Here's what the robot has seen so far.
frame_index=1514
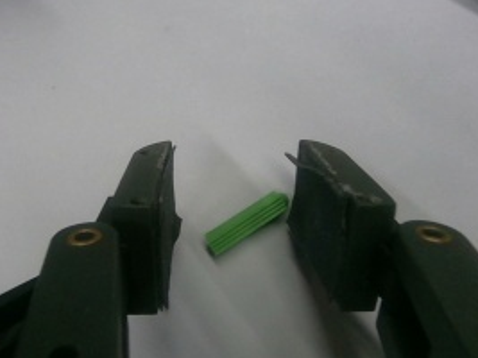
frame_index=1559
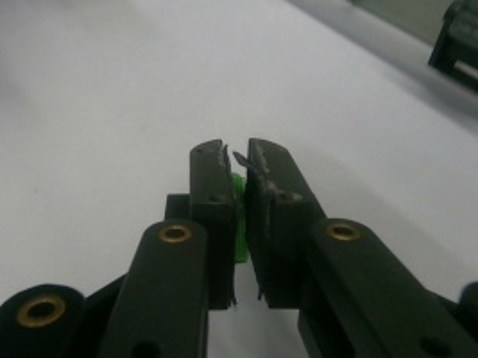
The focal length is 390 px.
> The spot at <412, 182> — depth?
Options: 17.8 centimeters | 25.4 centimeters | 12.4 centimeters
12.4 centimeters
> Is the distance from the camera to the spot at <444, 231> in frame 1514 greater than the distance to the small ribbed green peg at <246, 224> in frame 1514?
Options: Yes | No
No
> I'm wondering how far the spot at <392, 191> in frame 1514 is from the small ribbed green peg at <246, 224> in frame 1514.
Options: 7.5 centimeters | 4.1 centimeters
4.1 centimeters
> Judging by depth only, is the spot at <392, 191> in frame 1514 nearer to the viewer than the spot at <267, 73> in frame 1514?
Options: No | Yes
Yes
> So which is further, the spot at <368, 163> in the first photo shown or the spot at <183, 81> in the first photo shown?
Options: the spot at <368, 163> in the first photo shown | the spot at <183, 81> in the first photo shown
the spot at <183, 81> in the first photo shown
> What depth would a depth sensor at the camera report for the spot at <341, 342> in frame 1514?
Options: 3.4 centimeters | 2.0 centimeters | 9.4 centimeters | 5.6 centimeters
9.4 centimeters
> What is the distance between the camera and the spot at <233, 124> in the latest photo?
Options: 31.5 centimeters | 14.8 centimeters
14.8 centimeters
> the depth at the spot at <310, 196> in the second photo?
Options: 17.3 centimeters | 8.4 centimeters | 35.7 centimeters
8.4 centimeters
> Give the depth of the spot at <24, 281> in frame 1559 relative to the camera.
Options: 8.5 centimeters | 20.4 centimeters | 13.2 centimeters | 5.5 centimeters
13.2 centimeters
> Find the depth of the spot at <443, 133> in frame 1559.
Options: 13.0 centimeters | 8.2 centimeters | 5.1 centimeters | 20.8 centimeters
13.0 centimeters
